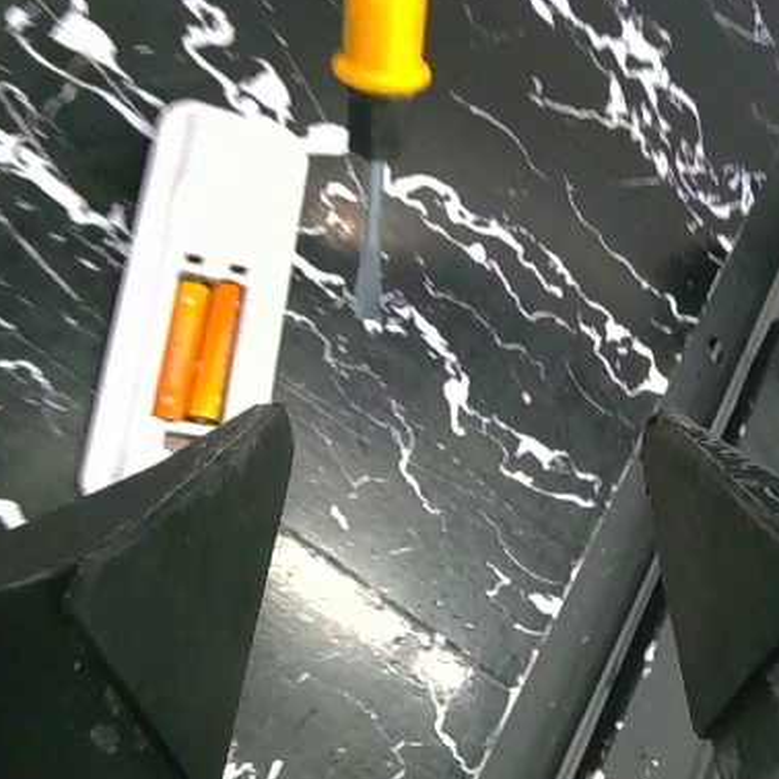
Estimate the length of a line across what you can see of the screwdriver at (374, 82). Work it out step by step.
Real span ~ 1.7 cm
Endpoints: (340, 81), (426, 84)
Apparent span = sqrt((426 - 340)**2 + (84 - 81)**2) = 86 px
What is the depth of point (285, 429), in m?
0.151
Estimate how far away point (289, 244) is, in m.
0.265
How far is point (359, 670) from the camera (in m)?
0.262
